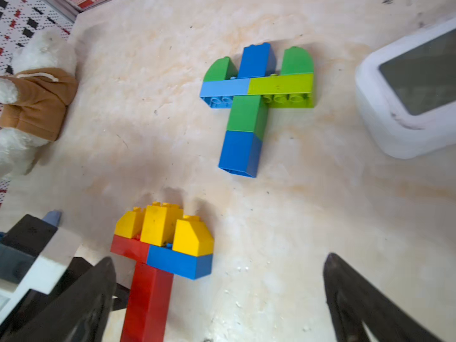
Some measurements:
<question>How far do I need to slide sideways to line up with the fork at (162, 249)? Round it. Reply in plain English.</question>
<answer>The lateral move that lines the hand up with the fork at (162, 249) is 6 centimetres to the left.</answer>
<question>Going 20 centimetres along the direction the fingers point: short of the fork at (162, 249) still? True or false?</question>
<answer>False.</answer>
